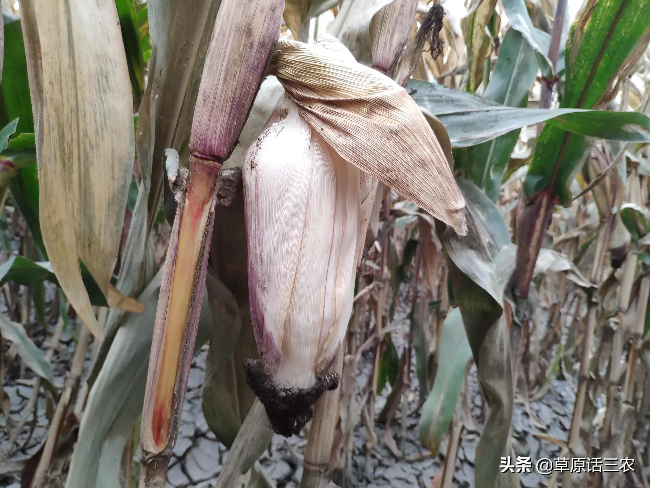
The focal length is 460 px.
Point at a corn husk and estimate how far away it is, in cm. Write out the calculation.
Location: (297, 261)
Edges: (294, 432), (297, 107)
Size in pixels = sqrt((297 - 294)^2 + (432 - 107)^2) = 325 px
Physical size ≈ 18.7 cm
Distance from the camera = focal length * physical size / size in pixels = 460 * 18.7 / 325 = 26.5 cm
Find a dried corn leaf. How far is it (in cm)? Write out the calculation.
Location: (370, 124)
Edges: (280, 39), (463, 213)
Size in pixels = sqrt((463 - 280)^2 + (213 - 39)^2) = 253 px
Physical size ≈ 13.5 cm
Distance from the camera = focal length * physical size / size in pixels = 460 * 13.5 / 253 = 24.5 cm
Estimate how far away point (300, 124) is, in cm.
26.5
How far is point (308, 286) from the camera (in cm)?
26.1
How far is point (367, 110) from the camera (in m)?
0.243
